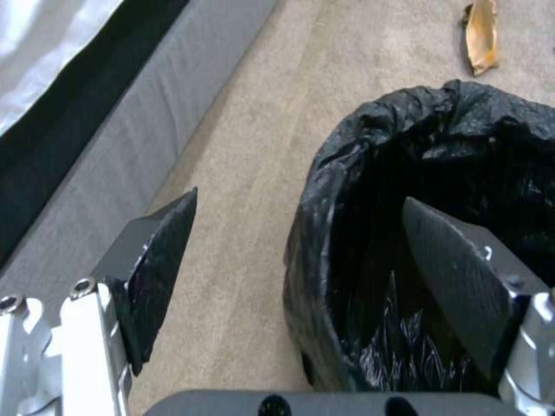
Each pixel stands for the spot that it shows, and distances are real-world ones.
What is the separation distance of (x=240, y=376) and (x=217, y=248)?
0.553 feet

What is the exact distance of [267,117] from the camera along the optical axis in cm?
63.8

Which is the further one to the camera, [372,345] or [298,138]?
[298,138]

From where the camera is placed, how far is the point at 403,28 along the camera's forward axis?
0.757m

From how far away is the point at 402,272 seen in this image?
381 mm

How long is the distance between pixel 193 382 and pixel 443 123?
40.1 cm

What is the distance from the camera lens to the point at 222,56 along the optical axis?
62.5 cm

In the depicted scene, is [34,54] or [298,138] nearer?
[34,54]

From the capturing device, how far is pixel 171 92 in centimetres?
49.5

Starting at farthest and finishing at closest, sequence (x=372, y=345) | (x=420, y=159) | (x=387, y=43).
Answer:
(x=387, y=43), (x=372, y=345), (x=420, y=159)

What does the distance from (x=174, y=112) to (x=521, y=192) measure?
501 millimetres

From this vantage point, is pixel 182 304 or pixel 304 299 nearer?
pixel 304 299

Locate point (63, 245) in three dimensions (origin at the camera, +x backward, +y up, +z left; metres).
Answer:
(-0.356, -0.037, 0.270)

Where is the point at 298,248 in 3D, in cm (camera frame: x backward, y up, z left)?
(-20.3, -2.2, -1.5)

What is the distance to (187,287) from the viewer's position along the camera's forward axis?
1.563ft

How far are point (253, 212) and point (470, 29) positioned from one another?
645mm

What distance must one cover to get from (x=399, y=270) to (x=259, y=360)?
0.224 meters

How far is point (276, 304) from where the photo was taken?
456mm

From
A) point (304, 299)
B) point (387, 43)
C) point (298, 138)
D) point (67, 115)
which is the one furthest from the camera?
point (387, 43)

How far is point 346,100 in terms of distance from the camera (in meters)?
0.649

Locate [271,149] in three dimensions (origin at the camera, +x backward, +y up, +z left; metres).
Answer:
(-0.598, 0.090, 0.012)

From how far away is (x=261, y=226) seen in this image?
522 mm

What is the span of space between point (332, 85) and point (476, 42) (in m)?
0.362
